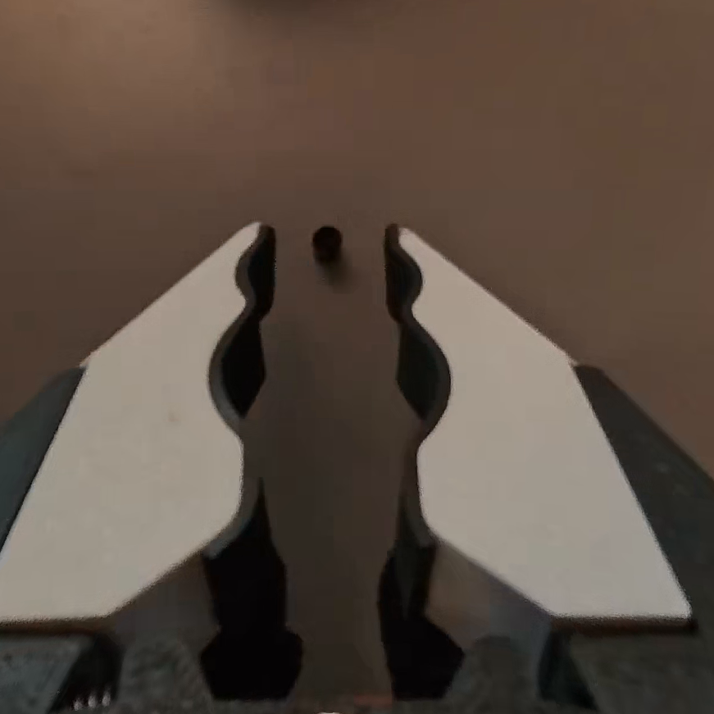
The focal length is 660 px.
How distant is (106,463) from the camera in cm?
8.0

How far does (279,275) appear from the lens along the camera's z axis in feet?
0.544

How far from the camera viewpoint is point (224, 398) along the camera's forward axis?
92 mm

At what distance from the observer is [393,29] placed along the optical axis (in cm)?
17.6

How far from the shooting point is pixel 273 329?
0.537ft

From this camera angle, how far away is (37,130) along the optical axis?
0.543 feet

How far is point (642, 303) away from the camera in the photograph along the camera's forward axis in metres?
0.171

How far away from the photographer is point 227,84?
0.171m

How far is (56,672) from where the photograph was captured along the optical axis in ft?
0.199
